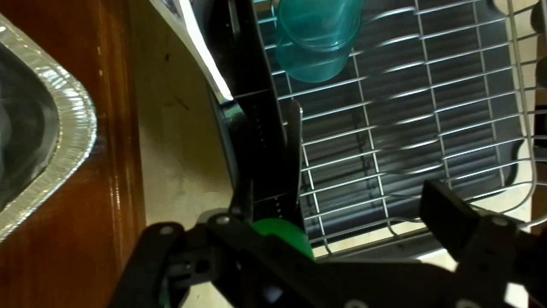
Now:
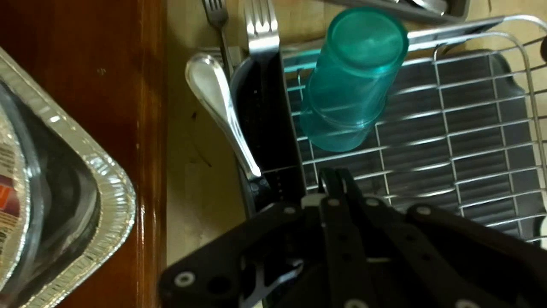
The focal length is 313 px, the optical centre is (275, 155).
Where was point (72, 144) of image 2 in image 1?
[20, 55]
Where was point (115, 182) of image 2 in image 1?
[72, 95]
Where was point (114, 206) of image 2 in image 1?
[73, 120]
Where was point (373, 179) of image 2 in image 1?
[353, 112]
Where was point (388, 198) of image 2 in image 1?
[367, 129]
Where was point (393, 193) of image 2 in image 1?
[373, 124]
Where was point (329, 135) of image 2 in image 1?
[305, 64]
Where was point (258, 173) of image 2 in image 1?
[230, 97]
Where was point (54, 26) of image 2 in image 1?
out of view
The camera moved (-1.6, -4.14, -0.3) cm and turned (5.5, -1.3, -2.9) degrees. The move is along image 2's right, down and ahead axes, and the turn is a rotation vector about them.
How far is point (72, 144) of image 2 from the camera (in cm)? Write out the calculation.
Match in image 1: (20, 55)
Lens distortion: small
Corrected for the turn = (20, 55) rotated by (-5.5, 1.3, 2.9) degrees = (43, 77)
Parallax in y = 77 - 144 = -67 px
Pixels from centre = 77 - 155 = -78 px
Depth = (focal length * move down - pixels from centre * move ahead) / parallax = (313 * (-4.14) - (-78) * (-0.3)) / (-67) = (-1295.82 - 23.4) / (-67) = -1319.22 / (-67) = 19.7 cm
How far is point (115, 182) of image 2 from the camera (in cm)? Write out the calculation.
Match in image 1: (72, 95)
Lens distortion: small
Corrected for the turn = (72, 95) rotated by (-5.5, 1.3, 2.9) degrees = (87, 117)
Parallax in y = 117 - 182 = -65 px
Pixels from centre = 117 - 155 = -38 px
Depth = (focal length * move down - pixels from centre * move ahead) / parallax = (313 * (-4.14) - (-38) * (-0.3)) / (-65) = (-1295.82 - 11.4) / (-65) = -1307.22 / (-65) = 20.1 cm
